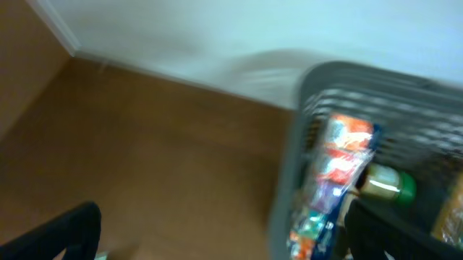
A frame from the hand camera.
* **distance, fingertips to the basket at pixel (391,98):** 347 millimeters
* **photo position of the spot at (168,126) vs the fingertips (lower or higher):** higher
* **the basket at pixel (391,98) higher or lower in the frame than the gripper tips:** higher
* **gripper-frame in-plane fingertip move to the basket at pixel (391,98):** right: 233 millimeters, then down: 35 millimeters
